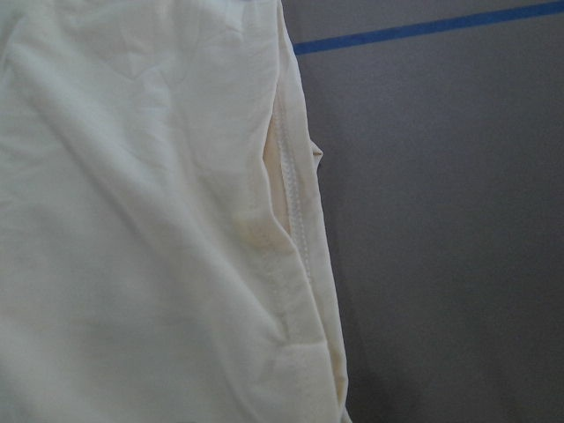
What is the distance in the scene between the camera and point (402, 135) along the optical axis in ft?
0.801

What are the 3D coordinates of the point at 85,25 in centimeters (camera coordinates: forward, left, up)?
(28.2, 13.7, 12.8)

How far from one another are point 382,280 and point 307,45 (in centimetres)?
16.8

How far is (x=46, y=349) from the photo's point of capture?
0.658 ft

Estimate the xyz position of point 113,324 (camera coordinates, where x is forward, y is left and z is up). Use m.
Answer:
(0.204, 0.085, -0.057)

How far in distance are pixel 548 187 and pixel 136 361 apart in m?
0.234

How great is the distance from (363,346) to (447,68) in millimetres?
181

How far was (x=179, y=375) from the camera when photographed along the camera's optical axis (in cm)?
19.3

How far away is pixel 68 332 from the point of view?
0.669 feet

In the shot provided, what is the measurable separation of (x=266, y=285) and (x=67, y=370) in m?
0.103

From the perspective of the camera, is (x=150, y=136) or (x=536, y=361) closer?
(x=536, y=361)

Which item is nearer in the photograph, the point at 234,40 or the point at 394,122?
the point at 394,122

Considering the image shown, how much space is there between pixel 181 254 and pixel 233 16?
0.579 feet

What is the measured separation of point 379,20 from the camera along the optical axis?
0.281 meters

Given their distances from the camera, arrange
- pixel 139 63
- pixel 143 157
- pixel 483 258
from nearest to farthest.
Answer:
1. pixel 483 258
2. pixel 143 157
3. pixel 139 63

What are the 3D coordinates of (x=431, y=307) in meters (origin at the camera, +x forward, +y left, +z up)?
(0.204, -0.074, -0.049)

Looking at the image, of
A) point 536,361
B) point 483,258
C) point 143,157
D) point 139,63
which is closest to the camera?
point 536,361

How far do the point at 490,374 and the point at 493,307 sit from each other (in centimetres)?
3.1

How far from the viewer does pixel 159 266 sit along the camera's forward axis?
216 mm

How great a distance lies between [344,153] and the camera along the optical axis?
0.243 metres

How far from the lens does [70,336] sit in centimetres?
20.3

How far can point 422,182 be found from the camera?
0.231 meters

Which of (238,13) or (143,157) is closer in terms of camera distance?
(143,157)
